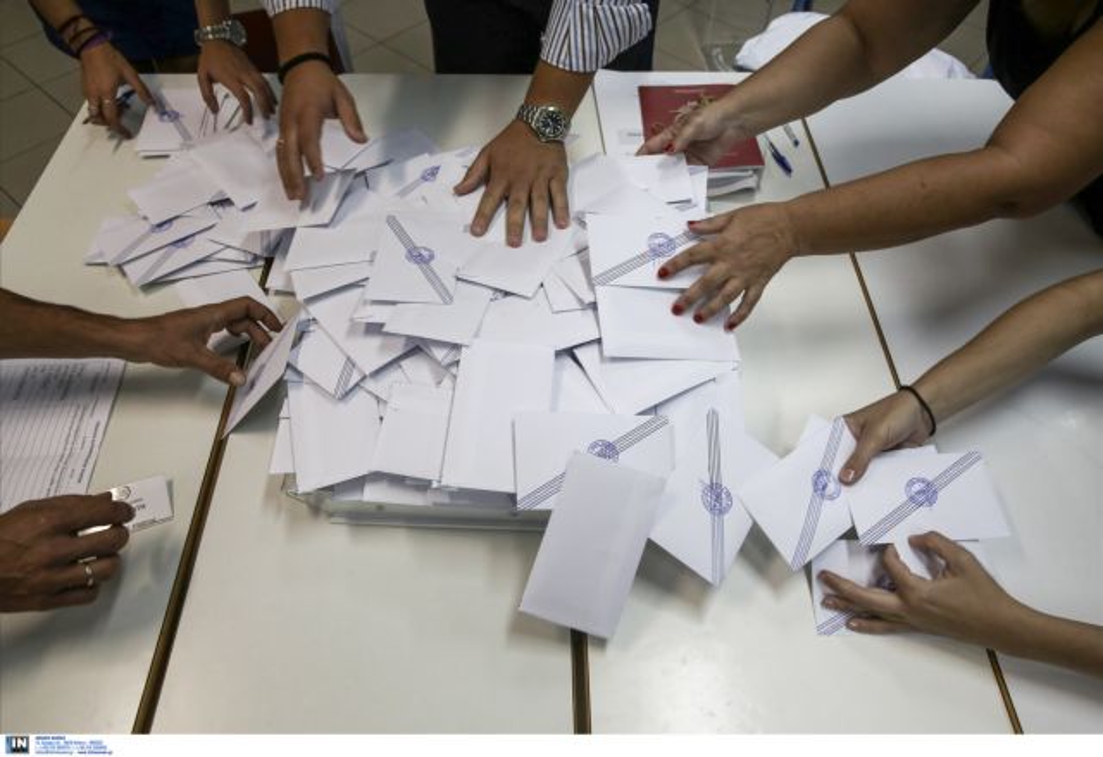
At full length, the white envelope at column 709, row 478 measures close to 16.8 cm.
The camera is separated from the red notebook at column 685, row 102 by 96.5 cm.
distance from the white envelope at column 709, row 478 to the red notebook at column 685, row 102 is roughly 53.4 cm
